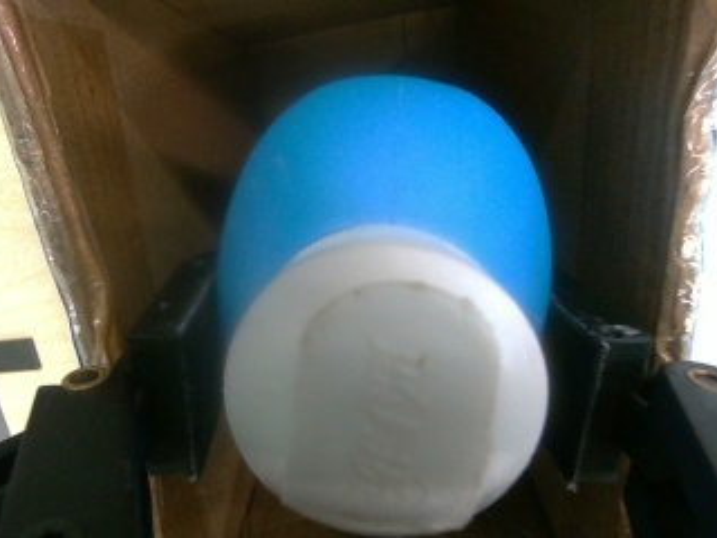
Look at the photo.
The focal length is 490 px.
Operator: Depth comparison between pixel (54,337) and pixel (659,178): which is farther? Reply in plain English.
Robot: Looks like pixel (54,337).
Operator: What's the depth of pixel (59,339) in this frame? Reply in plain English.
Robot: Maybe 28.4 cm.
Operator: Pixel (25,373) further away than pixel (684,88)?
Robot: Yes.
Operator: Distance of pixel (50,288) from the lens? Reply in plain English.
Robot: Somewhere near 27.3 cm.
